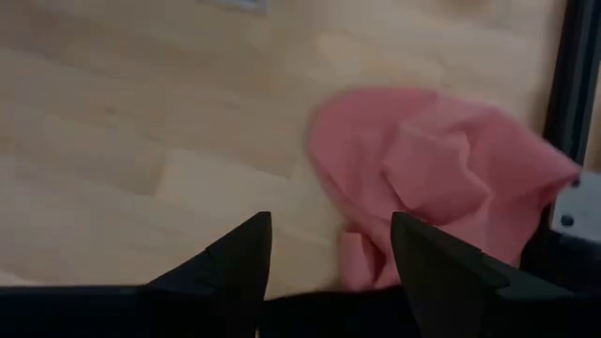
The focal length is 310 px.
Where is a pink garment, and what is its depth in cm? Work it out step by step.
Pixel: (423, 153)
Edges: (329, 195), (561, 155)
Size in the image = √((561 − 329)² + (195 − 155)²) = 235 px
Real size ≈ 19.7 cm
Depth = focal length × real size / size in the image = 310 × 19.7 / 235 = 26.0 cm
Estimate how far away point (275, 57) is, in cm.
28.6
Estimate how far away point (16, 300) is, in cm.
3.6
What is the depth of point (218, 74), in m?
0.281
